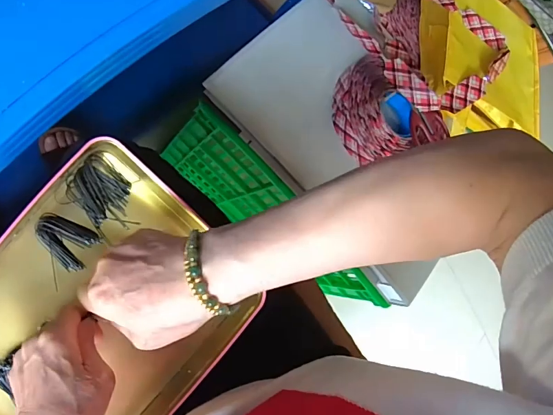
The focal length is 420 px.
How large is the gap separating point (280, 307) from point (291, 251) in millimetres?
319

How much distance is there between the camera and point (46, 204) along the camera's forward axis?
0.326m

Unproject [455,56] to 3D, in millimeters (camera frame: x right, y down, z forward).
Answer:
(306, -256, 629)

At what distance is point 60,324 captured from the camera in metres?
0.252

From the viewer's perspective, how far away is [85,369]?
0.784 ft

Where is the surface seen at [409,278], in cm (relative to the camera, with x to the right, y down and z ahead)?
(20.5, 9.9, 61.6)

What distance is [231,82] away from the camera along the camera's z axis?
1.803 ft

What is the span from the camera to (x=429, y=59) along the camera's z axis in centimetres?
70.4

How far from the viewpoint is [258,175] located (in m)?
0.676

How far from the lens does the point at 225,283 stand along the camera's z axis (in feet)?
0.767

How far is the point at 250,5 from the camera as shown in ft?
3.062

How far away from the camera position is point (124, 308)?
24.8 centimetres

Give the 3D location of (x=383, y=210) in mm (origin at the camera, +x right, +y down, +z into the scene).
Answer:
(55, 0, 213)
